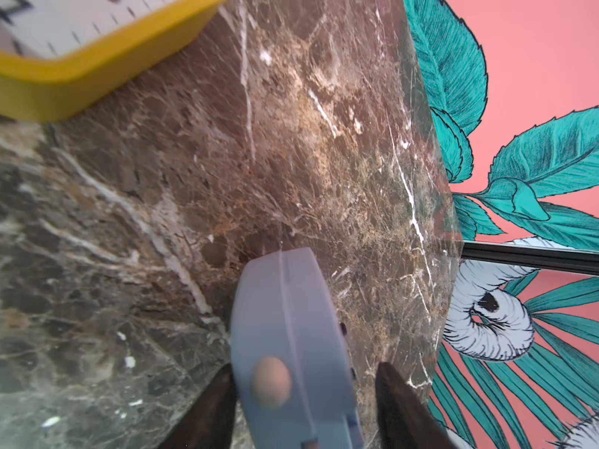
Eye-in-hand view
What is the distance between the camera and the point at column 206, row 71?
approximately 13.7 centimetres
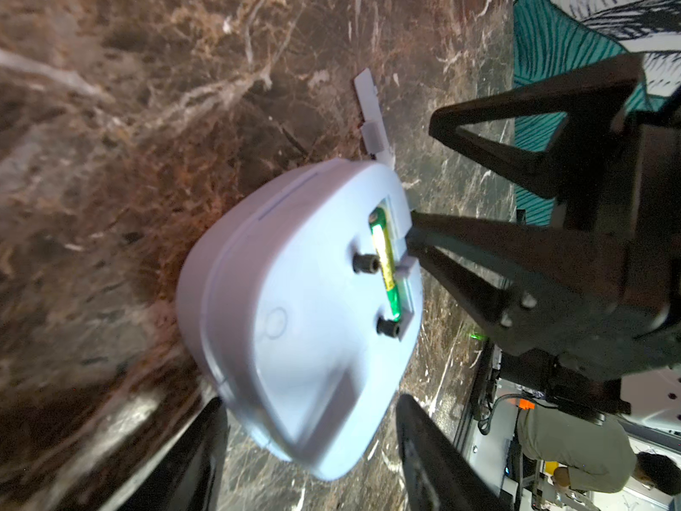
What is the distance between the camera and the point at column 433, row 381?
approximately 29.4 centimetres
